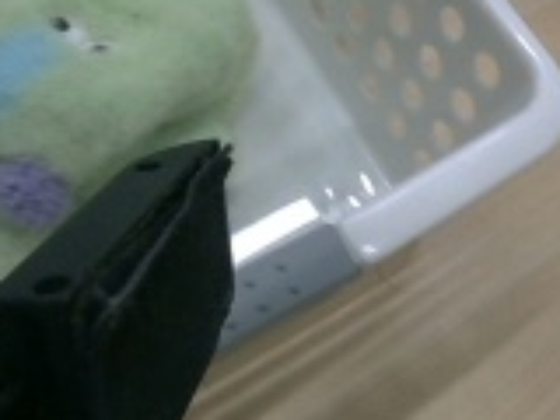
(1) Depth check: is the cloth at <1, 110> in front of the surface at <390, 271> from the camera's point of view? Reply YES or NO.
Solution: YES
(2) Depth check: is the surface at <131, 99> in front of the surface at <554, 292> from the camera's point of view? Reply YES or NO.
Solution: YES
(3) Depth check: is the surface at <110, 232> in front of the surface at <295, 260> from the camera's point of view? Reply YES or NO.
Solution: YES
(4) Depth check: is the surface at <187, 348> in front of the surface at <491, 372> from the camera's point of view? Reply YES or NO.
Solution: YES
